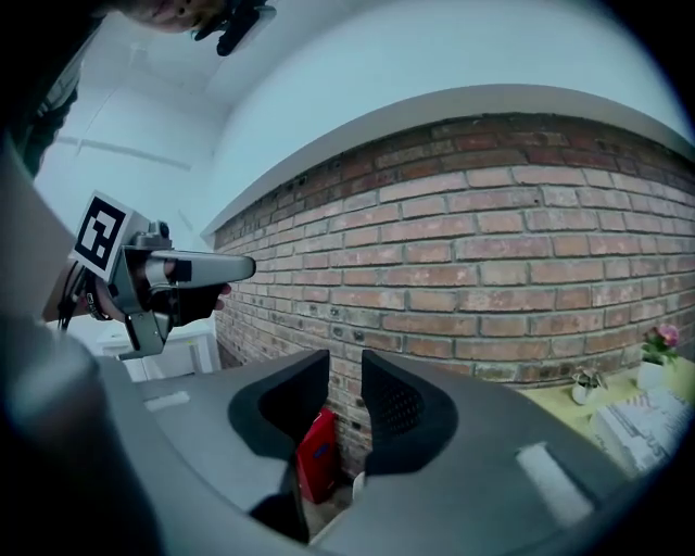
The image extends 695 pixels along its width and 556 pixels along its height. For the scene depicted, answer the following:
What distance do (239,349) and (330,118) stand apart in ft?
4.25

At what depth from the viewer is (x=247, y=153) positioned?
26.29 inches

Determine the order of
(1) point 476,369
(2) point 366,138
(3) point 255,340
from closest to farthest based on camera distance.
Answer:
(1) point 476,369
(2) point 366,138
(3) point 255,340

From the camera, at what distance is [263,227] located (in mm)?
769

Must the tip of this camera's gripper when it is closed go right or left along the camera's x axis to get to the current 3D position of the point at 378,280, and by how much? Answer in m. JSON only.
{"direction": "right", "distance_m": 0.089}

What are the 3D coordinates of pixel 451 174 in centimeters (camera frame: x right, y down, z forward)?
(26.1, -24.7, 34.2)

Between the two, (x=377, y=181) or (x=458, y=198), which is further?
(x=377, y=181)

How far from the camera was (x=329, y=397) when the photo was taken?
20.13 inches

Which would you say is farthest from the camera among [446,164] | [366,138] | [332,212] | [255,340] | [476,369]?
[255,340]

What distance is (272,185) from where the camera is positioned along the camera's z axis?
24.55 inches

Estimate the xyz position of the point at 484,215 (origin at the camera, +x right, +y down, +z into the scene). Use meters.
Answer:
(0.314, -0.129, 0.304)

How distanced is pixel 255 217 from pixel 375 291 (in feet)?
2.58

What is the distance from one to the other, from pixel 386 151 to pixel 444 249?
1.137ft

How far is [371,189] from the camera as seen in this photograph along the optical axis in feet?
1.51

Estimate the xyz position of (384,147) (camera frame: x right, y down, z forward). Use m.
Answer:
(0.114, -0.389, 0.436)

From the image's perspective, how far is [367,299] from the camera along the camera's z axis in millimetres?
454

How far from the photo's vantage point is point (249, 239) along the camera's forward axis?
85.3 cm

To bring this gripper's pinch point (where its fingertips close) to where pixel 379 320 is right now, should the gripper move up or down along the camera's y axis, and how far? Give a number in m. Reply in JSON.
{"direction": "down", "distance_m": 0.082}

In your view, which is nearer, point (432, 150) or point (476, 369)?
point (476, 369)

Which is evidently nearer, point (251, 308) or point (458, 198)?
point (458, 198)

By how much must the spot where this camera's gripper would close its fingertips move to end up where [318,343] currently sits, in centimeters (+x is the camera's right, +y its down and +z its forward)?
(-9.7, 20.1, 43.7)

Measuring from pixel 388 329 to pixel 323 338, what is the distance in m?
0.24

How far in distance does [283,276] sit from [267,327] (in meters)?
0.28

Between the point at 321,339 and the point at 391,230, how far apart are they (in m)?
0.41

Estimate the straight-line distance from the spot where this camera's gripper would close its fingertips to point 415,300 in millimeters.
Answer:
329

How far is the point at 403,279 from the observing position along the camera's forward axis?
40.3 cm

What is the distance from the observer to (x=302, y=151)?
44.4cm
